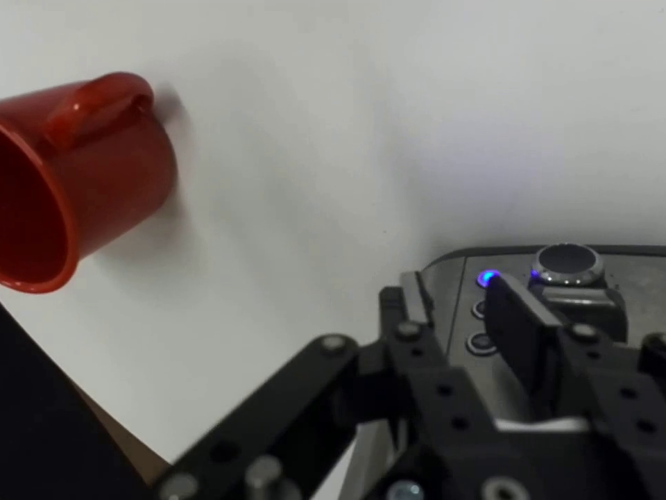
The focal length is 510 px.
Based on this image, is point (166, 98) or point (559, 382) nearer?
point (559, 382)

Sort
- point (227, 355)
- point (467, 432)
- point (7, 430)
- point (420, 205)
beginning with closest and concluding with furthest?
1. point (467, 432)
2. point (420, 205)
3. point (227, 355)
4. point (7, 430)

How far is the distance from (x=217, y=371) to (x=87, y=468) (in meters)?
0.52

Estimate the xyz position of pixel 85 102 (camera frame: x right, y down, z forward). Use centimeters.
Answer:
(-10.6, -6.4, 22.8)

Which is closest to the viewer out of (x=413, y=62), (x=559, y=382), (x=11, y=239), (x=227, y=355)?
(x=559, y=382)

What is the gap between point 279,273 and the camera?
31.1 cm

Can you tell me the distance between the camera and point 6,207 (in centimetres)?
28.5

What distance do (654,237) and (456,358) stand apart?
0.12 meters

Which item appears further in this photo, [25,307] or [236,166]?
[25,307]

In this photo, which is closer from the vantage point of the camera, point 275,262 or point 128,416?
point 275,262

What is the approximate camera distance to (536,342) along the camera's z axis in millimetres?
134

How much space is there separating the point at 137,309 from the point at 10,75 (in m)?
0.17

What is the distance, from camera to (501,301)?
0.16 metres

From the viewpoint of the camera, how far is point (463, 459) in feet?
0.25

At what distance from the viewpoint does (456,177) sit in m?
0.24

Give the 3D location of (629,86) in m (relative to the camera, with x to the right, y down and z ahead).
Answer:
(0.118, -0.065, 0.195)

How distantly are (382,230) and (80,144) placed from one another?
14.9 centimetres

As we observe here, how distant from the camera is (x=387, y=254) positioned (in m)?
0.28

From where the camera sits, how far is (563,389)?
0.379 ft

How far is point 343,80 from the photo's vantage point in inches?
9.40

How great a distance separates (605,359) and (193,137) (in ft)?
0.79

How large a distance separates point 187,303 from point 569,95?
26.5cm

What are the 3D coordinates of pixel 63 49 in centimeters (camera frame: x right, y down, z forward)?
(-14.8, -11.0, 29.2)
